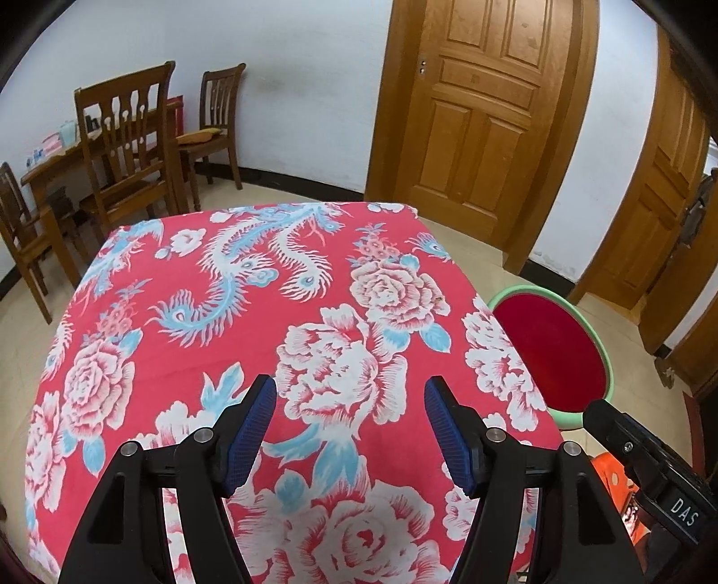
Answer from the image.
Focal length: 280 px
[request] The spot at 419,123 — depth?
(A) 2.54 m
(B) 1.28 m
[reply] B
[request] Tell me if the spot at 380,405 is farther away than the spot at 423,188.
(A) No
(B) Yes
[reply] A
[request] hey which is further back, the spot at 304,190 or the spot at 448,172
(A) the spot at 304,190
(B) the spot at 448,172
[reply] A
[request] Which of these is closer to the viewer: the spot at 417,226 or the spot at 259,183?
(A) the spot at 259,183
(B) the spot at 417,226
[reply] B
